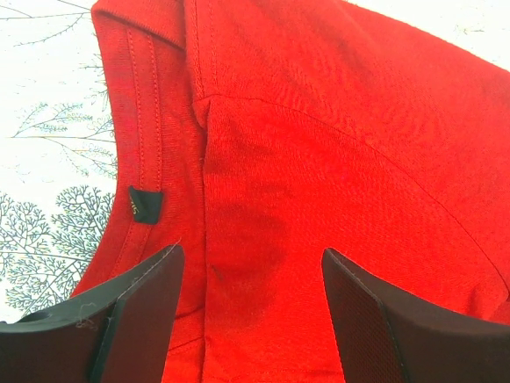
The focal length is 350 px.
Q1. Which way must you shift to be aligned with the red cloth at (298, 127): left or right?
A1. Right.

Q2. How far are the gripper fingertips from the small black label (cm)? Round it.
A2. 6 cm.

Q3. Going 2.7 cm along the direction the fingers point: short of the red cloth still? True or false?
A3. True.

